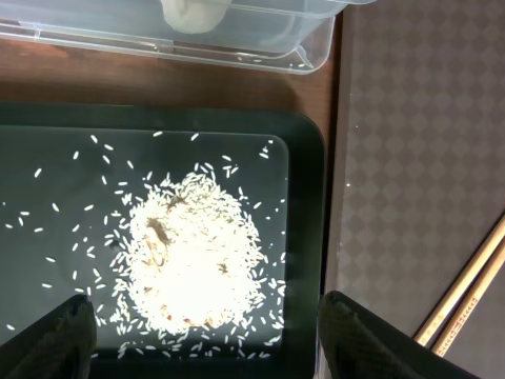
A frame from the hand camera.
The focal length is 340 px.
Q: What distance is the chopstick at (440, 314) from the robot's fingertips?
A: 9.9 inches
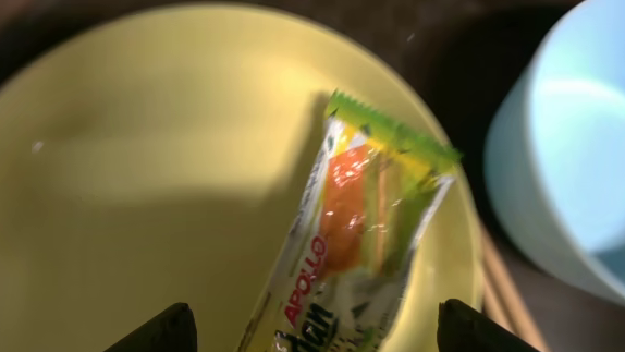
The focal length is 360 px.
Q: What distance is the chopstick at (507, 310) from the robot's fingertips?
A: 3.6 inches
